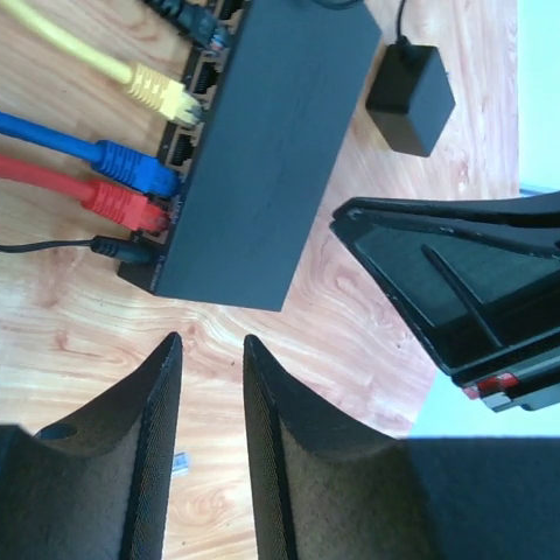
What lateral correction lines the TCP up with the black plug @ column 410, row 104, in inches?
I'd say 4.8 inches right.

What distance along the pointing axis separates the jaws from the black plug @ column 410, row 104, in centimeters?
About 18.5 centimeters, forward only.

